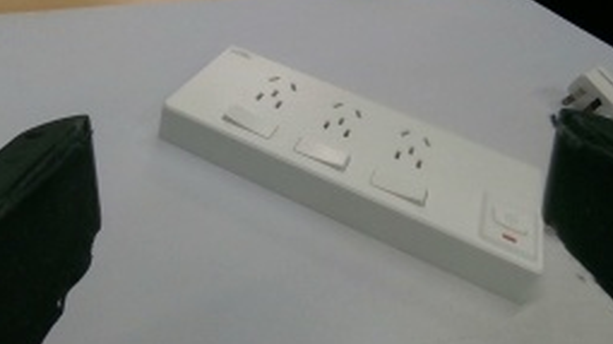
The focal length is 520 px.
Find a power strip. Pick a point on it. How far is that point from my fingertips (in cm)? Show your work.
Where the fingertips would meet: pixel (311, 140), depth ≈ 11.4 cm
Power strip: pixel (359, 152), depth ≈ 29.2 cm
Ahead = object depth - fingertip depth = 29.2 - 11.4 = 17.8 cm
Right of the fingertips ≈ 4.2 cm
Down from the fingertips ≈ 1.8 cm
Total distance = √(ahead² + right² + down²) = √(17.8² + 4.2² + 1.8²) = 18.4 cm
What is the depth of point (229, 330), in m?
0.221
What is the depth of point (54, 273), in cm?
7.8
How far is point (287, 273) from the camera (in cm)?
24.9
